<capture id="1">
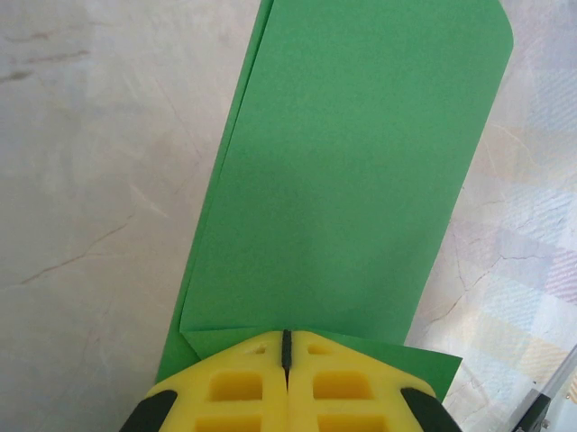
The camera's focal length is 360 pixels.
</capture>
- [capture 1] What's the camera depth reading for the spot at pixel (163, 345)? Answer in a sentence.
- It's about 0.072 m away.
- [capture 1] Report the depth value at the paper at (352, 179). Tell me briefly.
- Looks like 0.092 m.
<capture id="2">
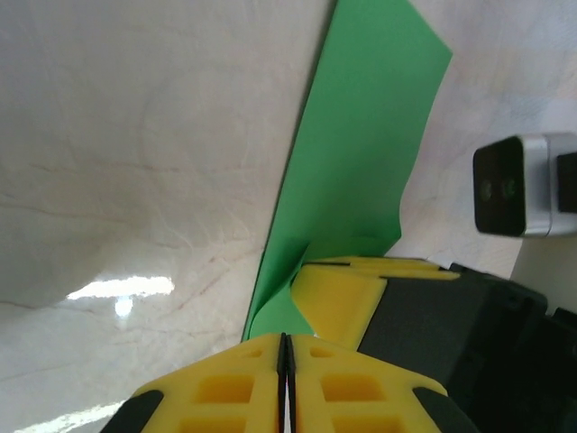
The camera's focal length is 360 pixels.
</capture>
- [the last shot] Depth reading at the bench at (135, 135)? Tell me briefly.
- Approximately 0.088 m.
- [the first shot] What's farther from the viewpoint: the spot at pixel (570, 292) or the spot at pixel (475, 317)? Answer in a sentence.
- The spot at pixel (570, 292) sits farther back.
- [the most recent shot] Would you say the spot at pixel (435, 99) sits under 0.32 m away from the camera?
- Yep.
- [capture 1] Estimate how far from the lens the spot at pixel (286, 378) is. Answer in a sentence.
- It's about 0.066 m away.
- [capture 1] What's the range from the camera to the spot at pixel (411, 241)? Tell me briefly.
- About 0.120 m.
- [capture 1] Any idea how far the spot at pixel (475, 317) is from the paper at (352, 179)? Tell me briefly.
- Around 0.144 m.
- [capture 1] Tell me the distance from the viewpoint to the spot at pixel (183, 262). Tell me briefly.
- Estimated at 0.069 m.
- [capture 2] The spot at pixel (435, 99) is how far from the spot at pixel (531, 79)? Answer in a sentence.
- They're about 0.167 m apart.
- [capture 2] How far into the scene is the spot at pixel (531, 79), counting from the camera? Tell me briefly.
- 0.289 m.
